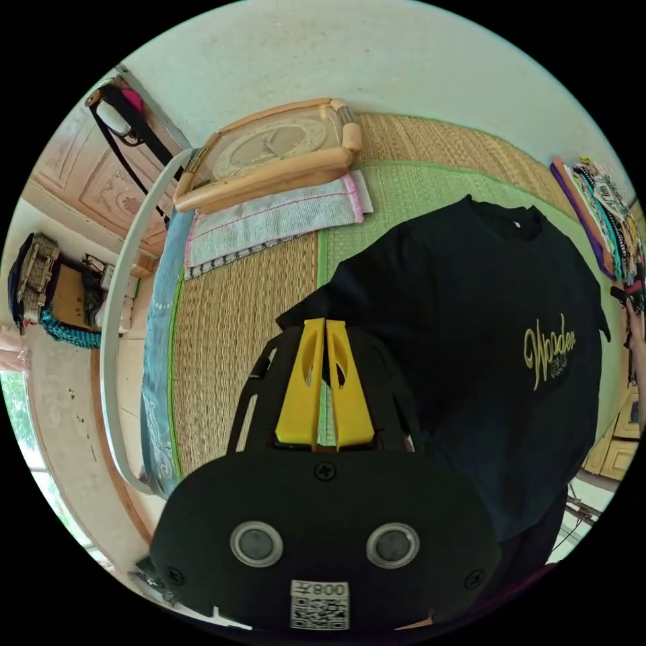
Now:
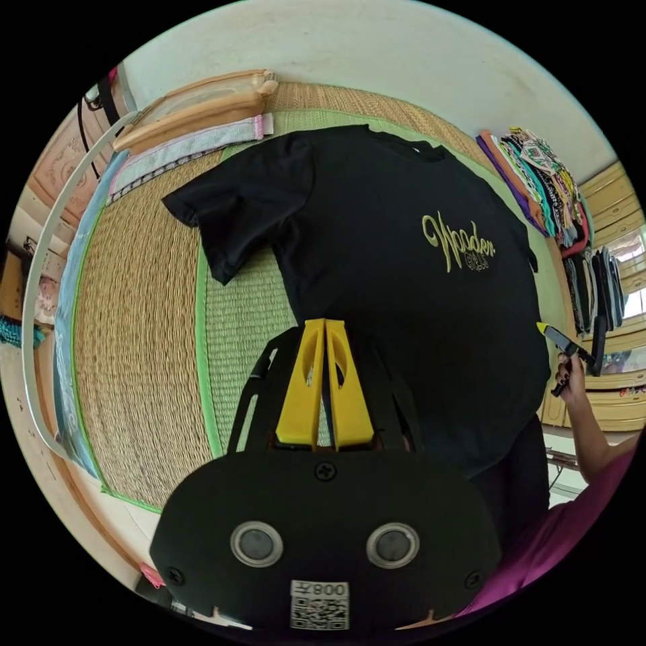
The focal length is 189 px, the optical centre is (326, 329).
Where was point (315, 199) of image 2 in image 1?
[433, 331]
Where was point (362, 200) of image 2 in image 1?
[475, 326]
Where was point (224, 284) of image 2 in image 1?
hidden
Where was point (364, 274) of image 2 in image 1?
[466, 411]
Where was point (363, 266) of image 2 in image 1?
[467, 404]
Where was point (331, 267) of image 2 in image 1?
[442, 409]
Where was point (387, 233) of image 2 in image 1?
[492, 363]
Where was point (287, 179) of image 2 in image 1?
[405, 300]
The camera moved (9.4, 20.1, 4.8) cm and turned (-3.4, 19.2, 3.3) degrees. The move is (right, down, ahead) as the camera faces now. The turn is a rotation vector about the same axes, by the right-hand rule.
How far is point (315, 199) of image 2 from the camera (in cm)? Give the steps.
Match in image 1: (433, 331)
Lens distortion: too large to triangulate
Depth ≈ 28.3 cm
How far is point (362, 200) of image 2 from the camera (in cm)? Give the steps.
Match in image 1: (475, 326)
Lens distortion: too large to triangulate
Depth ≈ 30.1 cm
